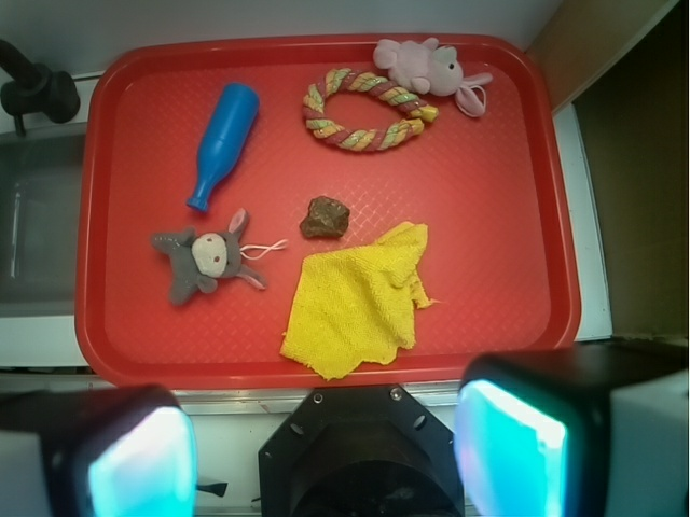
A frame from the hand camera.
Need the blue bottle's length. In cm, please.
=> I'd put the blue bottle at 10.5 centimeters.
Can you tell me which is farther away, the gray animal at column 208, row 260 or the tray?
=> It's the tray.
Measure the straight-line distance from the gray animal at column 208, row 260 to the tray at column 507, row 195. In cm, please.
=> Estimated: 24.1 centimeters.
The blue bottle width, in cm?
=> It's about 3.1 centimeters across.
how far between the blue bottle at column 223, row 144 and the yellow cloth at column 357, row 299
In cm, please.
=> I get 15.4 centimeters.
